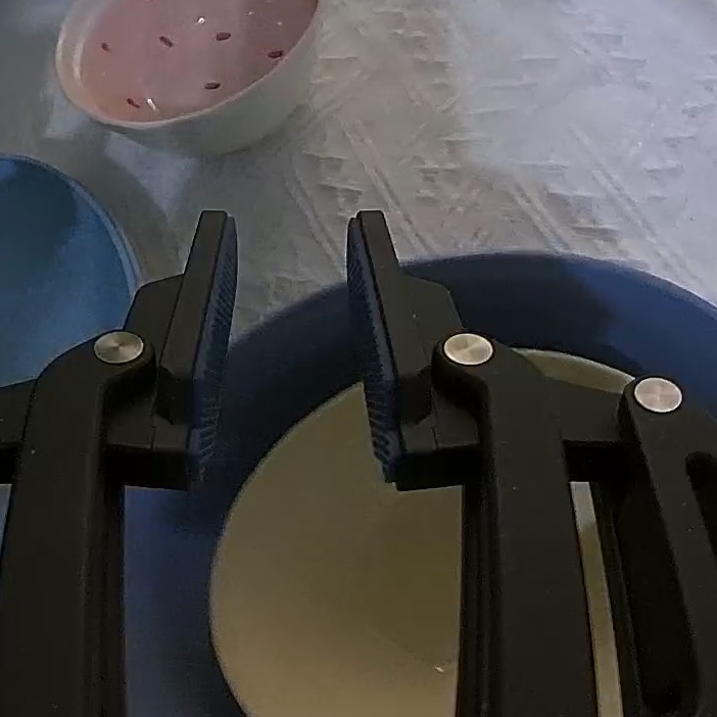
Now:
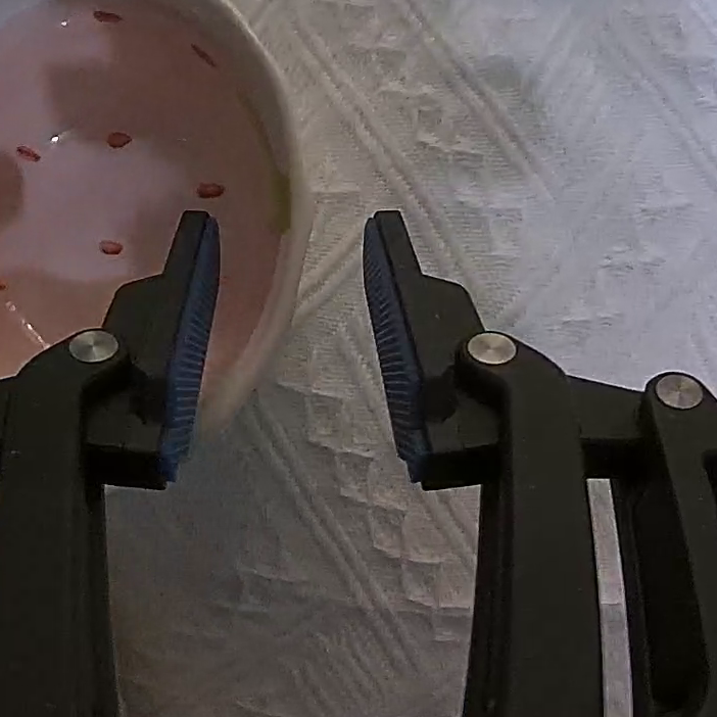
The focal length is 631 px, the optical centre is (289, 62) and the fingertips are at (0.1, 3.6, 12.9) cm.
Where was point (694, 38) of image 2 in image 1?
out of view
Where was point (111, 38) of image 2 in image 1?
out of view
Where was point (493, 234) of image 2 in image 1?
[431, 75]
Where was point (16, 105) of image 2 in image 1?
[166, 7]
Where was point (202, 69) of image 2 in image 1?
out of view
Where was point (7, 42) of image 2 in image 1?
out of view
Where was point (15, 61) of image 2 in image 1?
out of view
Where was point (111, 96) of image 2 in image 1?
[226, 1]
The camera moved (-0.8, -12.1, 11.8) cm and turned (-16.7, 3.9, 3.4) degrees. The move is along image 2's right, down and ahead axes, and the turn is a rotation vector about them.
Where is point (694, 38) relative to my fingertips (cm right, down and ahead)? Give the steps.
Same point in image 1: out of view, so can't triangulate
Estimated depth: about 15.3 cm
Right of the camera: about 11.5 cm
Down from the camera: about -0.7 cm
Offset = (right, down, depth) - fingertips = (11.5, -0.7, 15.3) - (0.1, 3.6, 12.9) = (11.4, -4.3, 2.4) cm
Between the fingers? no
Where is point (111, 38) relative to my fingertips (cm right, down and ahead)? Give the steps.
Same point in image 1: out of view, so can't triangulate
Estimated depth: about 15.2 cm
Right of the camera = (x - centre x) * depth / focal length = (111 - 289) * 15.2 / 631 = -4.3 cm
Down from the camera = (y - centre y) * depth / focal length = (38 - 62) * 15.2 / 631 = -0.6 cm
Offset = (right, down, depth) - fingertips = (-4.3, -0.6, 15.2) - (0.1, 3.6, 12.9) = (-4.4, -4.2, 2.3) cm
Between the fingers? no
